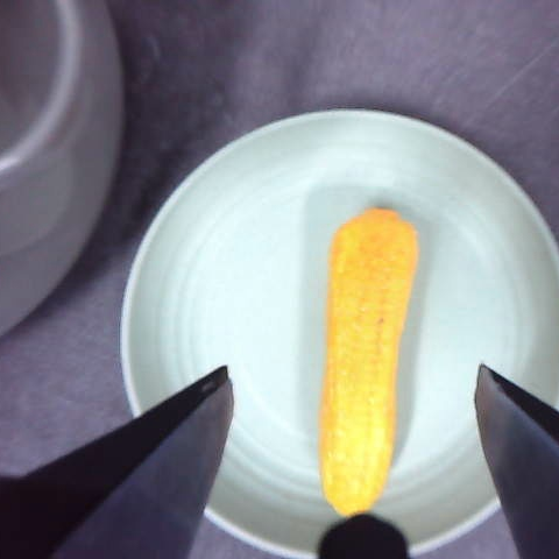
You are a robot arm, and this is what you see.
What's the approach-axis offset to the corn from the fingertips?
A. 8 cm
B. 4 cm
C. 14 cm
A.
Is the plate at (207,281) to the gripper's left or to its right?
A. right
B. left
B.
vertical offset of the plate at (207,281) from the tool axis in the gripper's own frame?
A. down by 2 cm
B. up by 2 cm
A.
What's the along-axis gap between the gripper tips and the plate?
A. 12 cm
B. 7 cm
A.
